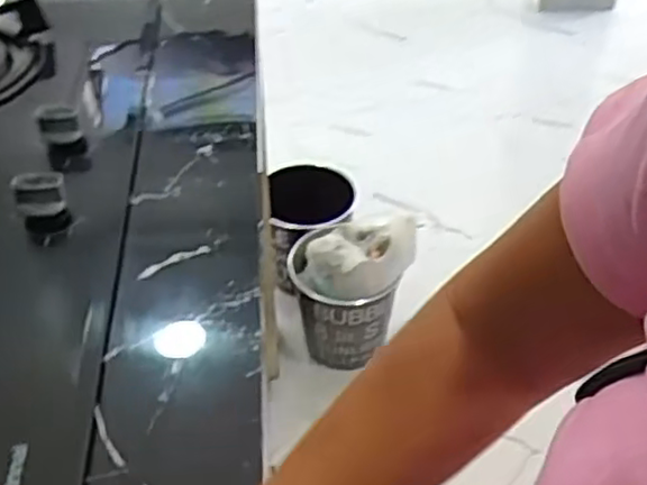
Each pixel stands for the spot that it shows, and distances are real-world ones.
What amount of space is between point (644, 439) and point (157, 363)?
41.8 centimetres

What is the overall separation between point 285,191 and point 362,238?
20.7 centimetres

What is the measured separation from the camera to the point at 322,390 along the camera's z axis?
5.010ft

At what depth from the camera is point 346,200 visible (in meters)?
1.589

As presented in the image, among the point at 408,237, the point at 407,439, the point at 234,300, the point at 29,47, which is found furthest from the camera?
the point at 408,237

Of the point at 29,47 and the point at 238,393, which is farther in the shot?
the point at 29,47

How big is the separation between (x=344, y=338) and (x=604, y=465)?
127.1cm

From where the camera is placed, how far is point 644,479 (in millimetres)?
195

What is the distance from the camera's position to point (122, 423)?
52.6cm

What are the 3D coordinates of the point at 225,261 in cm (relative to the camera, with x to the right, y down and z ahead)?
(-8.3, 1.6, 64.8)

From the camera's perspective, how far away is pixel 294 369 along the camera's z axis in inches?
60.56

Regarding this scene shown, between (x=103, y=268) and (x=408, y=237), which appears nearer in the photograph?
(x=103, y=268)

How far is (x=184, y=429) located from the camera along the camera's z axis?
52.9 cm

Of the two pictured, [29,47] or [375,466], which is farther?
[29,47]

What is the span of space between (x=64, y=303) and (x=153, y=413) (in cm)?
86.0

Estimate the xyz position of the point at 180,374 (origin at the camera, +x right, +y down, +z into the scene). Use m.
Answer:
(-0.105, 0.096, 0.559)

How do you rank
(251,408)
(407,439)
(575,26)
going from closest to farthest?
(407,439) → (251,408) → (575,26)

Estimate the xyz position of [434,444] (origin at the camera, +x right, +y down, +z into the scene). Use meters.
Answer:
(0.053, 0.097, 0.364)

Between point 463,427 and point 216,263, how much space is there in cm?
32.9

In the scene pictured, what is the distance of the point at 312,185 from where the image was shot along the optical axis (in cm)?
160.3

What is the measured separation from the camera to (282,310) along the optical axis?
1.705m

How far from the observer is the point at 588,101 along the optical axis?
253.0 cm

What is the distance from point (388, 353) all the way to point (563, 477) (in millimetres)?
161
